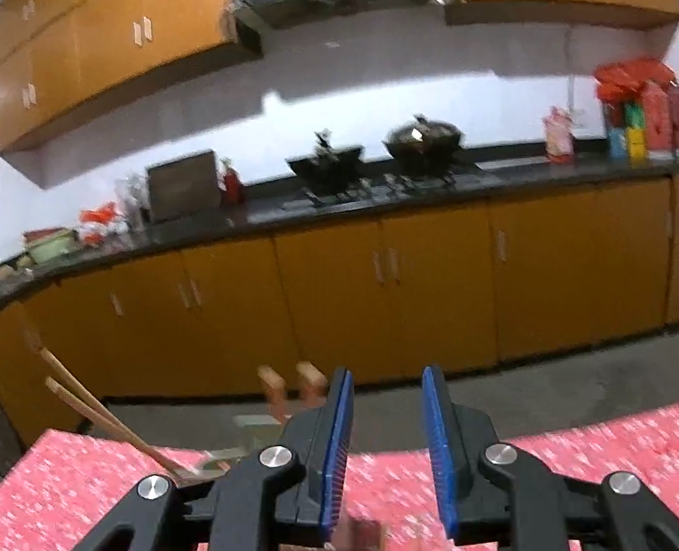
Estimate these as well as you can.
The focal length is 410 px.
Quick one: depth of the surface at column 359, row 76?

Its depth is about 170.9 centimeters.

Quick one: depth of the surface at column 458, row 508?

Its depth is about 6.6 centimeters.

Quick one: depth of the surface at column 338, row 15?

Its depth is about 159.8 centimeters.

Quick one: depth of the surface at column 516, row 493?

Its depth is about 6.3 centimeters.

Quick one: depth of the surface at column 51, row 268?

Its depth is about 157.9 centimeters.

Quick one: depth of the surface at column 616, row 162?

Its depth is about 134.9 centimeters.

